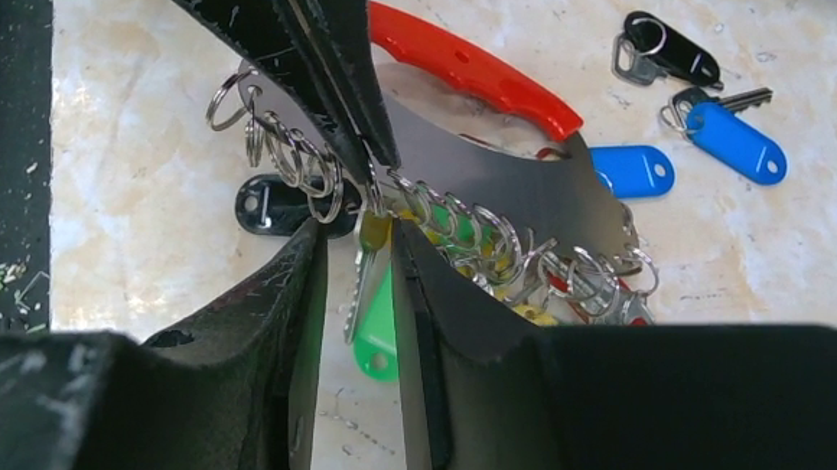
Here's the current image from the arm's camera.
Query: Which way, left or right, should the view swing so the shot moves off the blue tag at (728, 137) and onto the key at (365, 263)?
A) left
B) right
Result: A) left
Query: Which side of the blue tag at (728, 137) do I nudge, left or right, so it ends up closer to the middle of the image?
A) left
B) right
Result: B) right
